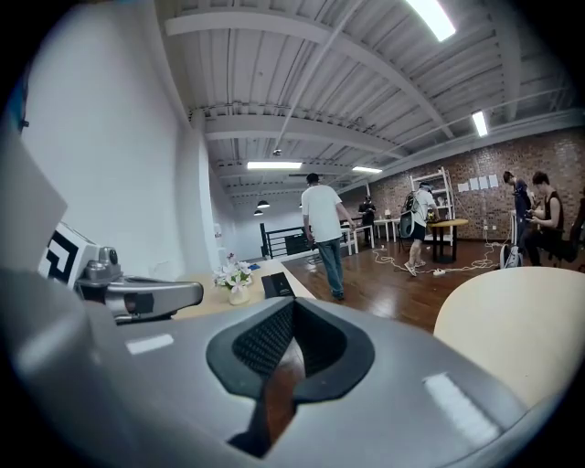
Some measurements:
Please tell me the depth of the telephone at <276, 284> as seen from the camera. 0.60 meters
Work out how far point <312, 276> is from the camera's viewpoint. 2.69 meters
Measure the telephone at <276, 284> to point <298, 196>, straight line. 5.35 meters
Camera distance of point <225, 249>? 2.23 meters
